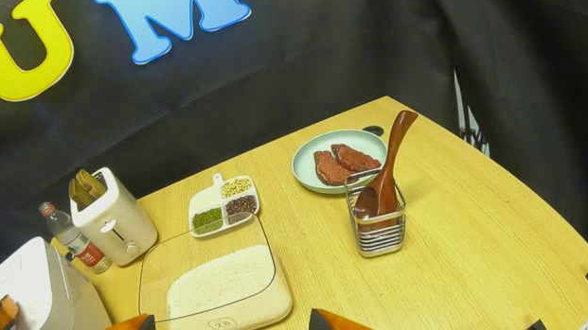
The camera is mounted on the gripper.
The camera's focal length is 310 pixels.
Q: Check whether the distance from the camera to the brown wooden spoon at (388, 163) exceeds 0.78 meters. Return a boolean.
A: False
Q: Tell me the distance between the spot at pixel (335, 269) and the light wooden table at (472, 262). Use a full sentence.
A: The straight-line distance between the spot at pixel (335, 269) and the light wooden table at (472, 262) is 0.212 meters.
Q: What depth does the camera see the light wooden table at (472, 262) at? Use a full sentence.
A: In camera coordinates, the light wooden table at (472, 262) has a depth of 0.360 meters.
